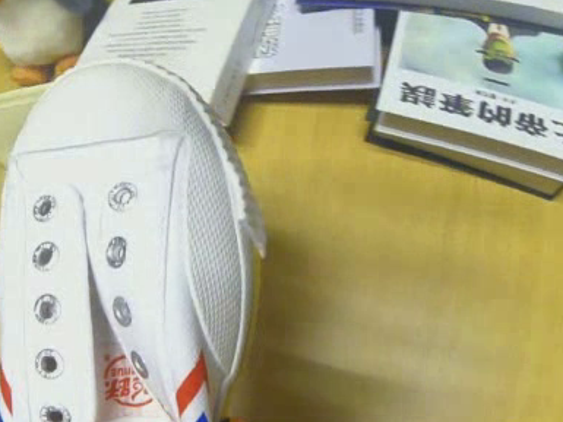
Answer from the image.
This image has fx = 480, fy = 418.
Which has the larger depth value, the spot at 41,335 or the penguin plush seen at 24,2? Probably the penguin plush seen at 24,2.
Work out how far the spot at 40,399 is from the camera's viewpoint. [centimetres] 11.0 centimetres or so.
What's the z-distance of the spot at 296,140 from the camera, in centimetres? 41.0 centimetres from the camera.
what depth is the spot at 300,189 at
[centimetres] Maybe 39.3 centimetres.
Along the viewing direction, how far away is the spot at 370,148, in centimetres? Roughly 39.5 centimetres.
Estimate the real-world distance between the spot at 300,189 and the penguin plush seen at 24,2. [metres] Best guess: 0.338 metres.
